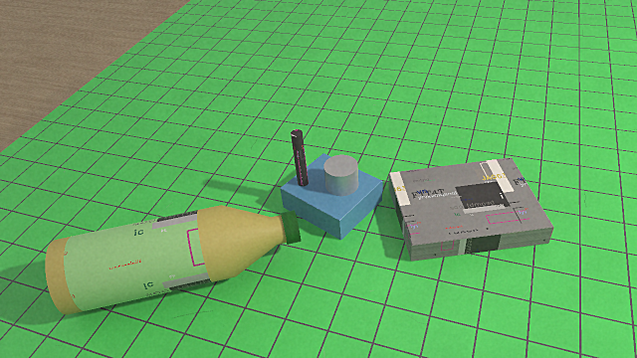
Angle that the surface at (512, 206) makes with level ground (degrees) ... 0
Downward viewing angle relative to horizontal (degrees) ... 41
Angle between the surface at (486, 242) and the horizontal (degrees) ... 90
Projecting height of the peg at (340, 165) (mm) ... 26
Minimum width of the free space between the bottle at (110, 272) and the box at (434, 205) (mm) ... 98
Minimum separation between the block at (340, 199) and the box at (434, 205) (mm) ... 10
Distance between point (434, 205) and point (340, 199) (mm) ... 91
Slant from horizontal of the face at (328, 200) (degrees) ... 0
